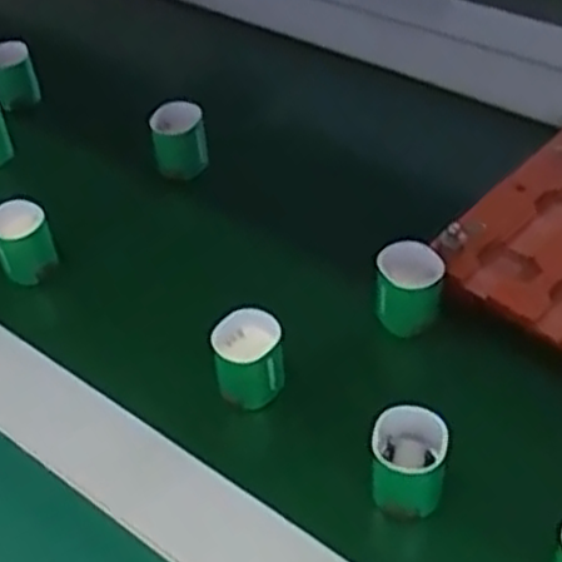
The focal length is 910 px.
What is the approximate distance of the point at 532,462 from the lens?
412 millimetres

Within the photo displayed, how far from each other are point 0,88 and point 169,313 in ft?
0.623

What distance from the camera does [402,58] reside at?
0.631m

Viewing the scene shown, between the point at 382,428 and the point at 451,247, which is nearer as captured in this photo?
the point at 382,428

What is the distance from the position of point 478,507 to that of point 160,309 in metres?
0.210

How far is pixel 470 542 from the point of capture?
16.02 inches

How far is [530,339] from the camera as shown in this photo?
1.421ft

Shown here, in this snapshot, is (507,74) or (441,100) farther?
(441,100)

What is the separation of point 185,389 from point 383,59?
277mm

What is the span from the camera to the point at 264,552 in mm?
364

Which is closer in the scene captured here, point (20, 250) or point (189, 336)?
point (20, 250)

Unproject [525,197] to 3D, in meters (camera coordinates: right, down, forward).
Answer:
(0.126, -0.044, 0.483)

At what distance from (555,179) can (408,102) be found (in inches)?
8.57

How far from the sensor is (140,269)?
529 mm

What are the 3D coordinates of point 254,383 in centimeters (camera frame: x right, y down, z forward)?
(-1.2, 4.6, 41.6)

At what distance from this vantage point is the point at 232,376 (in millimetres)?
412

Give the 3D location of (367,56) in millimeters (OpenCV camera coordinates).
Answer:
(60, -157, 640)

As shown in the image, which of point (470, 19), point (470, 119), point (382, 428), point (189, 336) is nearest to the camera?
point (382, 428)

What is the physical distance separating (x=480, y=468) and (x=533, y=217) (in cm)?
13.5

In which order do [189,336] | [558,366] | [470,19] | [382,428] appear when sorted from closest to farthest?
[382,428]
[558,366]
[189,336]
[470,19]

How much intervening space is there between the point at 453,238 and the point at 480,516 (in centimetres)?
13.1

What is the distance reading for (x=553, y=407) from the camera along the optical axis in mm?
420

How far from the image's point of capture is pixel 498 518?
0.406m
